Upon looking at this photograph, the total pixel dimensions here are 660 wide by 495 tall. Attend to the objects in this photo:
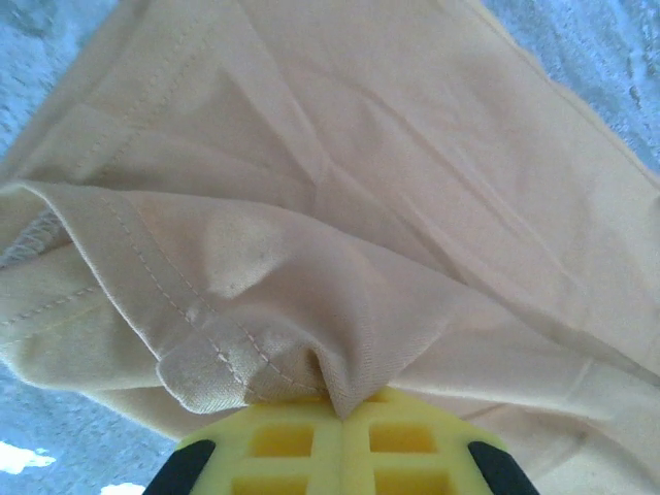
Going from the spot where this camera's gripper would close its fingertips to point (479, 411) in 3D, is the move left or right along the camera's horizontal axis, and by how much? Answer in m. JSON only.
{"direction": "right", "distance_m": 0.061}

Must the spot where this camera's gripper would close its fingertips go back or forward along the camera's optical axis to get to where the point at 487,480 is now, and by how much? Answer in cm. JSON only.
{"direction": "back", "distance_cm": 3.9}

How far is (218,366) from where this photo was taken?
78 mm

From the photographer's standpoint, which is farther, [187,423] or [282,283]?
[187,423]

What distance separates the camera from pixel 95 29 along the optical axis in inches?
4.79

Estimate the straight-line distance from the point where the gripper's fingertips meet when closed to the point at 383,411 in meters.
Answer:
0.02

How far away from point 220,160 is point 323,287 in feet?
0.20

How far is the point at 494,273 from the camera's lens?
17.2cm

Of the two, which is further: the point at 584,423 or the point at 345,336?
the point at 584,423

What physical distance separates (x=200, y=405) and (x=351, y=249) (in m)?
0.07

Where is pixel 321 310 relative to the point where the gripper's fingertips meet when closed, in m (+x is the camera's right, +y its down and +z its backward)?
(-0.005, -0.020, -0.003)

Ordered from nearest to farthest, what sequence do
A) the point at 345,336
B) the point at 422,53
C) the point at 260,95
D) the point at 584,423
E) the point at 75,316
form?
the point at 345,336 < the point at 75,316 < the point at 260,95 < the point at 422,53 < the point at 584,423

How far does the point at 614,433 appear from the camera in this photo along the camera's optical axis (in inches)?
7.62

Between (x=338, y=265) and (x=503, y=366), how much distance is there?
3.93 inches

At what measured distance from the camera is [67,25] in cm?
11.9

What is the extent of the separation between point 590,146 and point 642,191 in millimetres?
42

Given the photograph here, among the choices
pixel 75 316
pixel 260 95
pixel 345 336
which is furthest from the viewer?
pixel 260 95

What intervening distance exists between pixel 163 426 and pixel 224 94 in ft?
0.36

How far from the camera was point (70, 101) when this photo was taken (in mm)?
119

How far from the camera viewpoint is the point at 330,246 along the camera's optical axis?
4.56 inches

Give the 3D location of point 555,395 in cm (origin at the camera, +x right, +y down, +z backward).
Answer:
(9.6, 6.5, -17.6)

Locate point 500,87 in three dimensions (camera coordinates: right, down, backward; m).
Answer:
(0.072, -0.070, -0.174)

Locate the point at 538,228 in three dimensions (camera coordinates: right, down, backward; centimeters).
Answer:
(9.1, -0.9, -18.0)

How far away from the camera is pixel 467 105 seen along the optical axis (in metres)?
0.17

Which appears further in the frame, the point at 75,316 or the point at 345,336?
the point at 75,316

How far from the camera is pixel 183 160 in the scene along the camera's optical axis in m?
0.13

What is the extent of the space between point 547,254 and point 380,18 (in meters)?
0.12
